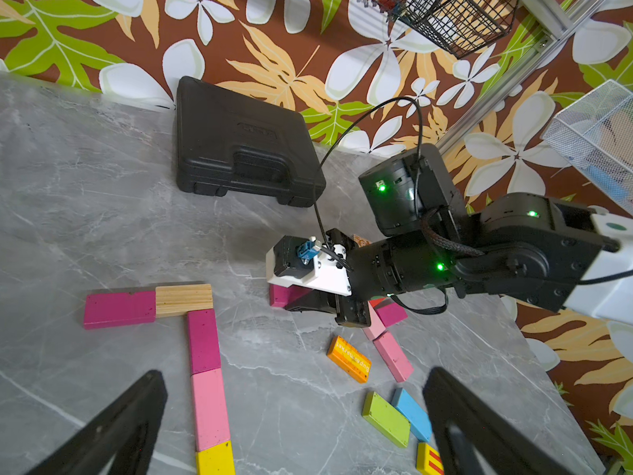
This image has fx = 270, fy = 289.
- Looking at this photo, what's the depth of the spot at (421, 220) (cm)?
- 24cm
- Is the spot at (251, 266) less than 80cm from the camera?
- Yes
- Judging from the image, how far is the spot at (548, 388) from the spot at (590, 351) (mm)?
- 117mm
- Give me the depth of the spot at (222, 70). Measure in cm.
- 45cm
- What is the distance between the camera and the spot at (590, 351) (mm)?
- 597mm
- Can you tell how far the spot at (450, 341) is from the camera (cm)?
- 50cm
